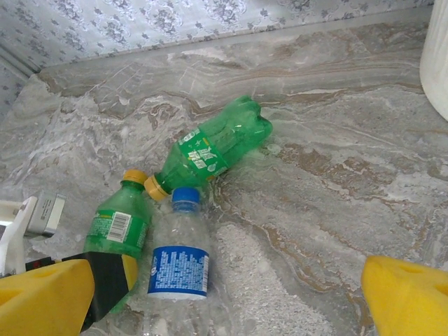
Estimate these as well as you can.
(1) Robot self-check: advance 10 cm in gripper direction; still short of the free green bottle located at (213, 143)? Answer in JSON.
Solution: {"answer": true}
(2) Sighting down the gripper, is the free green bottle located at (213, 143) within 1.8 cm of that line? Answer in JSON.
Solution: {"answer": false}
